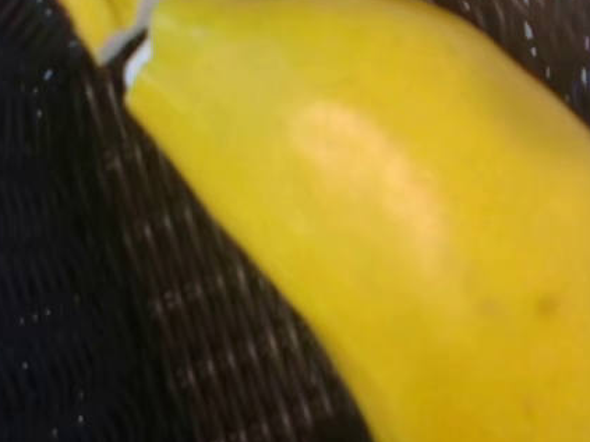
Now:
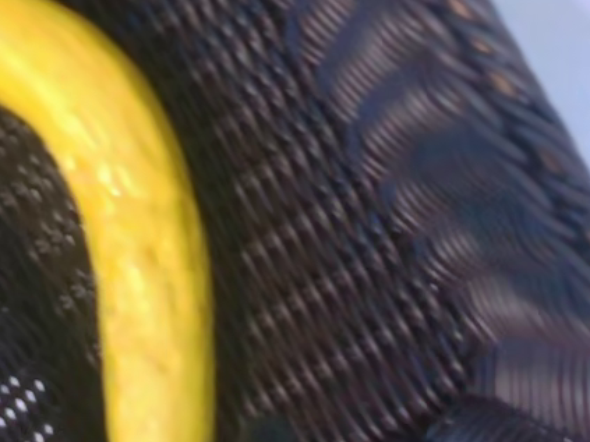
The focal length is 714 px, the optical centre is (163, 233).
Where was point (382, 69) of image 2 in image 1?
out of view
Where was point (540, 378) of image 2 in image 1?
out of view
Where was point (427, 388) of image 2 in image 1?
out of view
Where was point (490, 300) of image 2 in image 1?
out of view
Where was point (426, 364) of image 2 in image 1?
out of view
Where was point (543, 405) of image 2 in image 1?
out of view
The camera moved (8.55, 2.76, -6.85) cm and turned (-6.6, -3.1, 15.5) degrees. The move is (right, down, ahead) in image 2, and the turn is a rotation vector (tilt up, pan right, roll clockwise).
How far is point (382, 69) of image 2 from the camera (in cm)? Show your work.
Match in image 1: out of view, so can't triangulate
Depth ≈ 21.2 cm
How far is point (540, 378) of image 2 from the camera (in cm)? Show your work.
Match in image 1: out of view, so can't triangulate
Depth ≈ 21.0 cm
